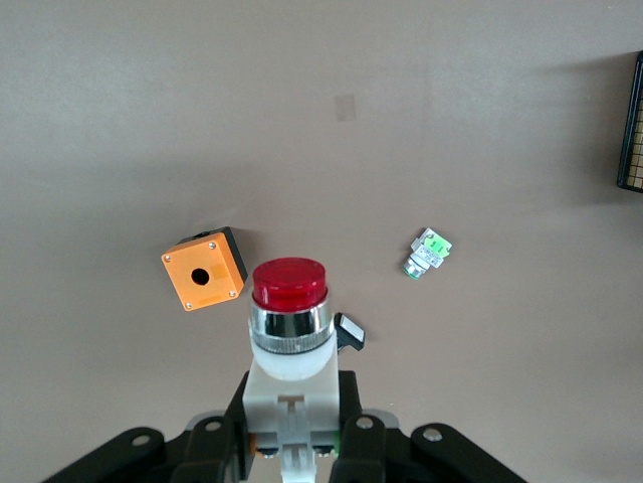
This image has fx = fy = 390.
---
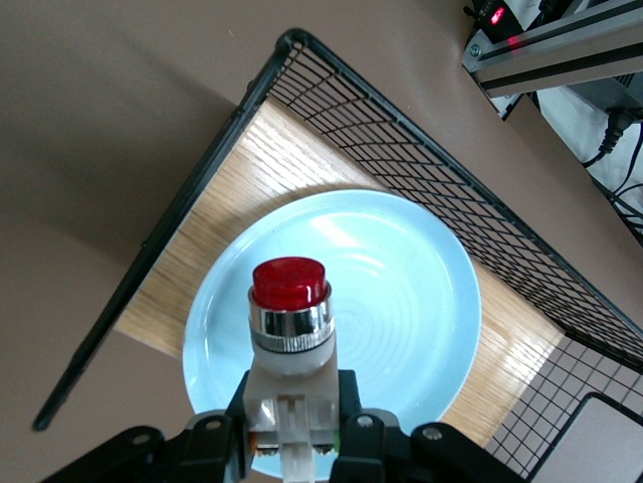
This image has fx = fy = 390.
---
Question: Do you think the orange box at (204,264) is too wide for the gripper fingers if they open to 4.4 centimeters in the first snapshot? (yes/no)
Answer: Yes.

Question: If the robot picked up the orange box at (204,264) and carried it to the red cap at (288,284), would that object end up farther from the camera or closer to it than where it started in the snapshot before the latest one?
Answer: Closer.

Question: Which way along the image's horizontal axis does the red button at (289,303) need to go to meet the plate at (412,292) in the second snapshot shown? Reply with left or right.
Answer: Right.

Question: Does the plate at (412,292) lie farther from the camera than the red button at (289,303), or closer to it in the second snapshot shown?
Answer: Farther.

